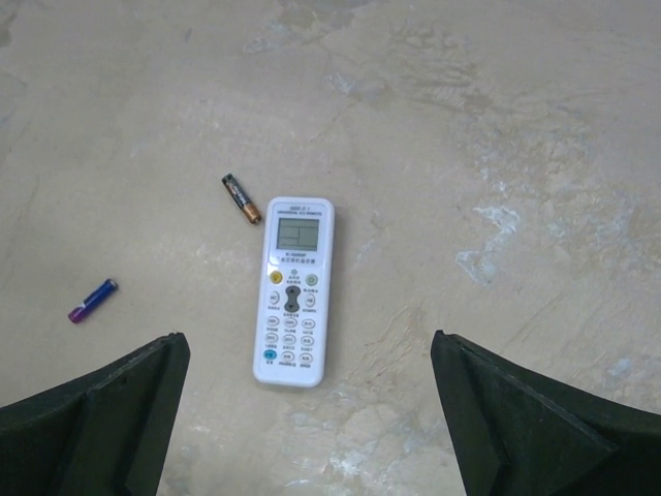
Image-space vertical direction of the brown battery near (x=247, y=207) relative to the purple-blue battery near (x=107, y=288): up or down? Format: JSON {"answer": "up"}
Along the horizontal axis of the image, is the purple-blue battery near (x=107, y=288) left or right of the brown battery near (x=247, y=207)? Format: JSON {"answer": "left"}
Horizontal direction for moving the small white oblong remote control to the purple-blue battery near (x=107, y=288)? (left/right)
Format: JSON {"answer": "left"}
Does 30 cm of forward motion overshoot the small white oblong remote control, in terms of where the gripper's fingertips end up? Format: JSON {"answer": true}
